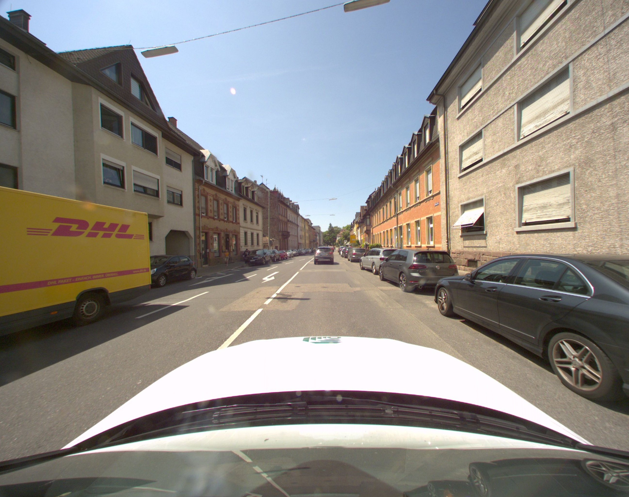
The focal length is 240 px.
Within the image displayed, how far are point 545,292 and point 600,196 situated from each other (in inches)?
222

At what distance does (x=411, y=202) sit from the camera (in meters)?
19.6

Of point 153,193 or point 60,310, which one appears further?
point 153,193

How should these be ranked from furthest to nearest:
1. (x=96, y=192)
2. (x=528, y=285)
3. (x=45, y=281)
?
1. (x=96, y=192)
2. (x=45, y=281)
3. (x=528, y=285)

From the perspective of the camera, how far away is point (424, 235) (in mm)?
16911

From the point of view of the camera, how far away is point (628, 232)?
526 cm

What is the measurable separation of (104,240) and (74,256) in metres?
0.79

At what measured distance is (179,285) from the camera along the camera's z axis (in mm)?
11360

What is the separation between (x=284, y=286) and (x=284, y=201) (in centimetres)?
4939

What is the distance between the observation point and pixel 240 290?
339 inches

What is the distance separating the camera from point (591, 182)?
595cm

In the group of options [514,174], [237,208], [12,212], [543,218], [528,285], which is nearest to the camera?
[528,285]

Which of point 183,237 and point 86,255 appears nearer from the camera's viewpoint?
point 86,255

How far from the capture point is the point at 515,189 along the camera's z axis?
8400 millimetres

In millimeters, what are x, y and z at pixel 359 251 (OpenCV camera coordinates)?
(4405, 341, 23002)

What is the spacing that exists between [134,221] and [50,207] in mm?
1935

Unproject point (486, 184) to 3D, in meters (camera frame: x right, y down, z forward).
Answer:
(7.41, -2.73, 9.98)

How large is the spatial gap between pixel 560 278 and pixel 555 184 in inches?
262

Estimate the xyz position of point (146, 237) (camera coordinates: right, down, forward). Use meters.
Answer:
(-4.88, -0.31, 6.93)

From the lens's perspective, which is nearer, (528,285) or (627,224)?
(528,285)

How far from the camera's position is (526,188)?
8.17 m

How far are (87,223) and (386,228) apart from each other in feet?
96.4

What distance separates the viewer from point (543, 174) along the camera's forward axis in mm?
7305
